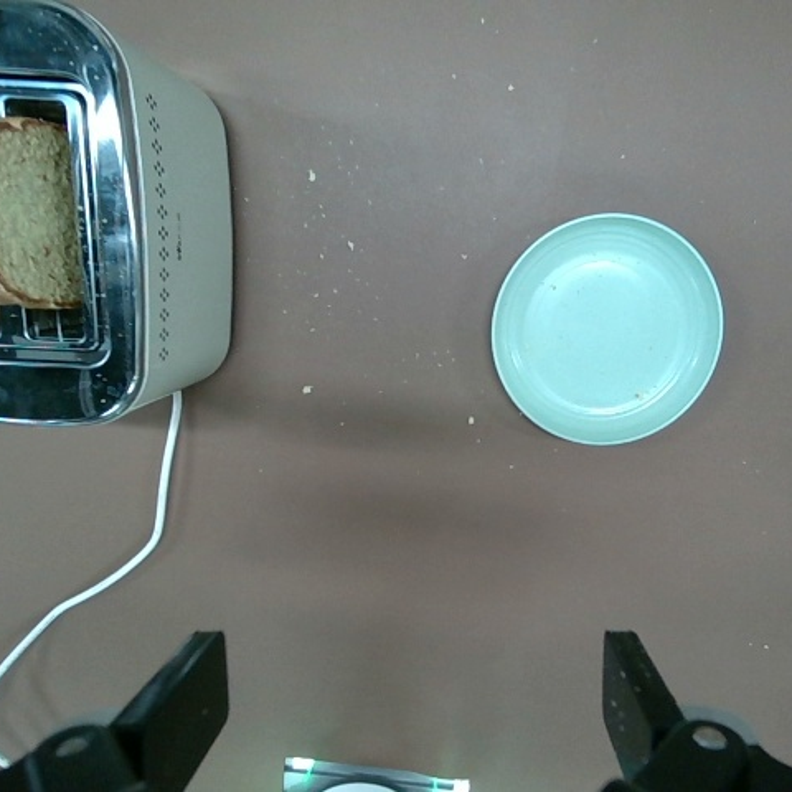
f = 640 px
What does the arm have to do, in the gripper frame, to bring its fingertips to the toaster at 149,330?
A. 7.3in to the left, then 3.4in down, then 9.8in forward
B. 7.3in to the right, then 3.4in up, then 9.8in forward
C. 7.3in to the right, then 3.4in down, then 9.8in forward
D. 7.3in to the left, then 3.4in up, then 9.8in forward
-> D
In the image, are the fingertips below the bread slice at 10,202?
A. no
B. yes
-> B
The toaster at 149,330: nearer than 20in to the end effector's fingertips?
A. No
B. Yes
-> B
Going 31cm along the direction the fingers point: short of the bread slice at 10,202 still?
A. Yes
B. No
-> B
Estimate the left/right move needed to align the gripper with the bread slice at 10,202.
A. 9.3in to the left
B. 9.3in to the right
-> A
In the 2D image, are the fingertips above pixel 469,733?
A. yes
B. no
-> A
